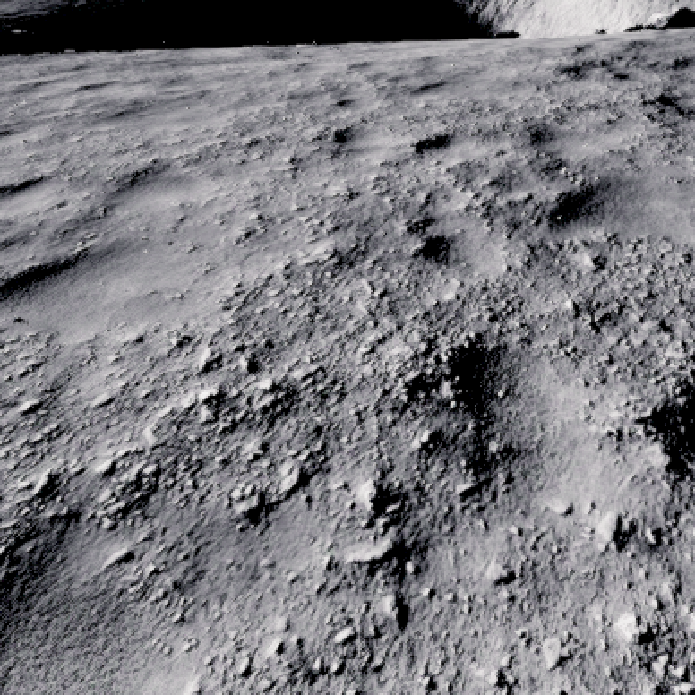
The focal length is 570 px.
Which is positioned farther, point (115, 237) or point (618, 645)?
point (115, 237)

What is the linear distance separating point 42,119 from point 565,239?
6.75 metres

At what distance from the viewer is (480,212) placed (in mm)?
4450

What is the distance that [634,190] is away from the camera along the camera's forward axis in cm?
456

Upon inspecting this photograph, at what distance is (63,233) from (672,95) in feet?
23.3

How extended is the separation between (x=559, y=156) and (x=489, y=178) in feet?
2.97

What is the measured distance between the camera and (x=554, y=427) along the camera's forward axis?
2686mm

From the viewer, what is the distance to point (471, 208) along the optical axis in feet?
14.8

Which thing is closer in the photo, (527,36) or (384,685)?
(384,685)

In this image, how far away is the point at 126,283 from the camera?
157 inches

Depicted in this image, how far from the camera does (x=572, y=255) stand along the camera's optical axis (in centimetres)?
384

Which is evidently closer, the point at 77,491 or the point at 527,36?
the point at 77,491

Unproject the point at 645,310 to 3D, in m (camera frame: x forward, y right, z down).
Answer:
(3.30, 1.79, -0.22)

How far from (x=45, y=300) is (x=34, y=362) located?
680mm

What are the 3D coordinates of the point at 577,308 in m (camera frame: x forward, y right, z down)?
(3.36, 1.40, -0.24)

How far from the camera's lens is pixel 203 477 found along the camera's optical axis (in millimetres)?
2667

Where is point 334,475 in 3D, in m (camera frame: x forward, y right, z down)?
(2.60, -0.05, 0.54)

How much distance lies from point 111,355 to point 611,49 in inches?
383

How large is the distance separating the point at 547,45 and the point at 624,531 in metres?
10.3

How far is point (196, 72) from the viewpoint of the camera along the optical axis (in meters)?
9.27

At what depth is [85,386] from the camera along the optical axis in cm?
321

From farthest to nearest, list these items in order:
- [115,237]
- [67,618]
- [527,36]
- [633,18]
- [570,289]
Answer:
[527,36] → [633,18] → [115,237] → [570,289] → [67,618]

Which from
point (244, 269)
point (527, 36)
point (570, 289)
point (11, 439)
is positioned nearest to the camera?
point (11, 439)
